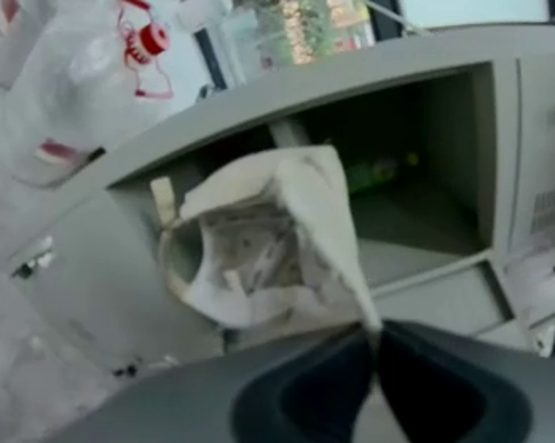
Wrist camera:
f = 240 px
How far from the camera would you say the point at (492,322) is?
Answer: 7.9 in.
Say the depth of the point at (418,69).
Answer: 5.9 in.
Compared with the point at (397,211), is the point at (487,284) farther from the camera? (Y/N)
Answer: N.
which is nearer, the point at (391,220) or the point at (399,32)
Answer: The point at (391,220).
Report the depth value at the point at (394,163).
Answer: 16.9 in.
